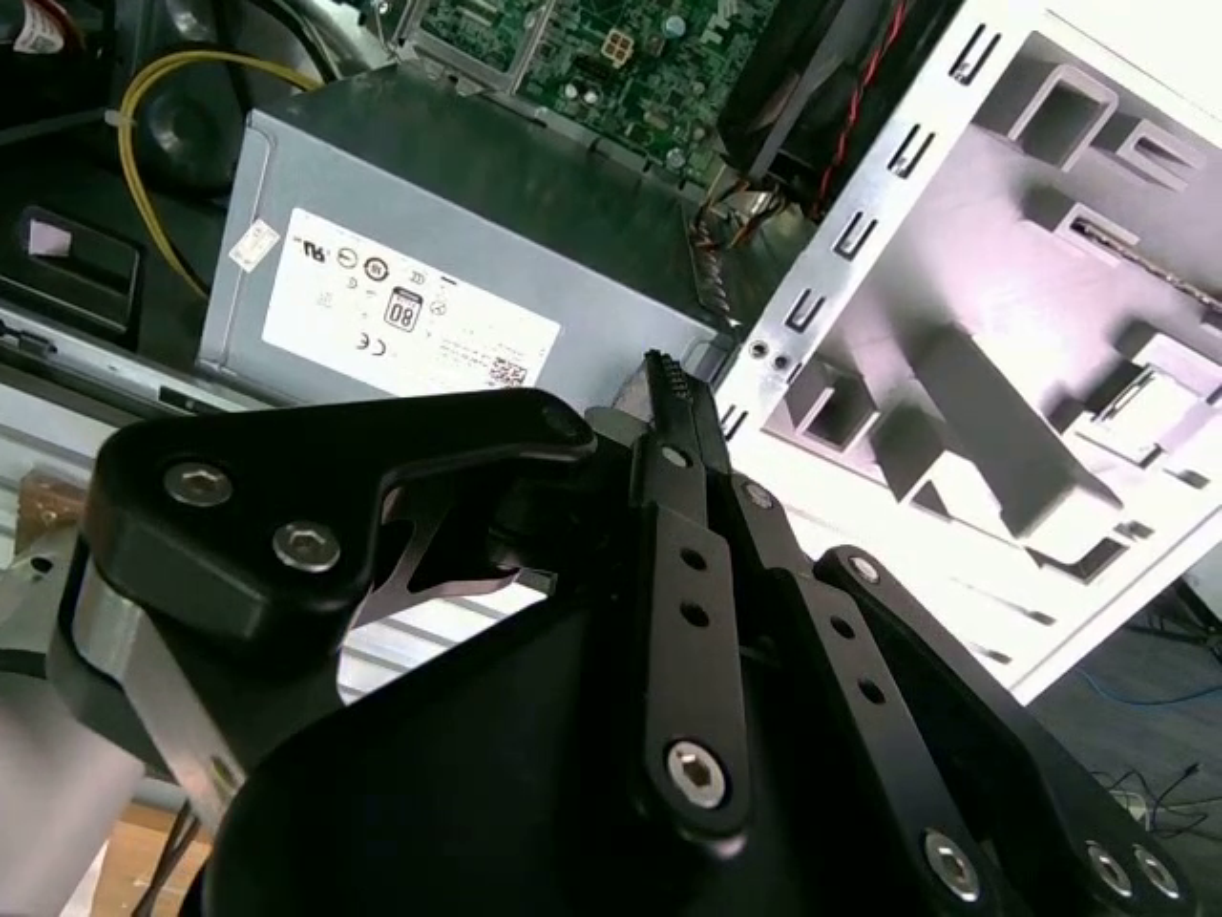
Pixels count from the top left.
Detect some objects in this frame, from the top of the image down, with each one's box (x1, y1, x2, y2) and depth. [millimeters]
- green circuit board: [420, 0, 779, 185], 306 mm
- yellow cable: [118, 50, 321, 298], 263 mm
- silver power supply unit: [199, 67, 731, 409], 202 mm

